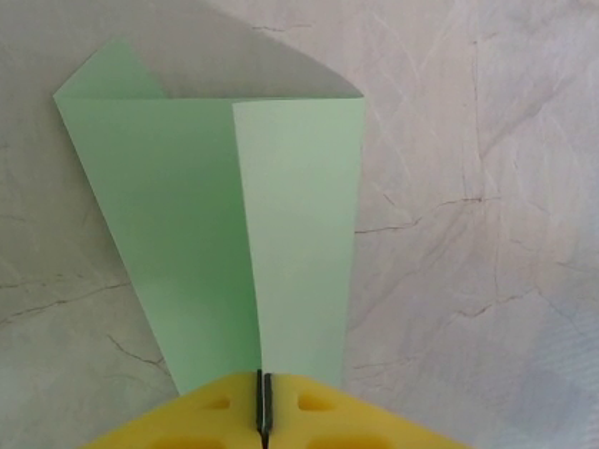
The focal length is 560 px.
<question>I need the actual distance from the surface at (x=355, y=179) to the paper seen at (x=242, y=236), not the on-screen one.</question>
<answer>4.1 centimetres</answer>
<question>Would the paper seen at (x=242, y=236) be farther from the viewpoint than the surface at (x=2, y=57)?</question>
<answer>yes</answer>
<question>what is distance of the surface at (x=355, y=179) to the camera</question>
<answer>15.4 centimetres</answer>
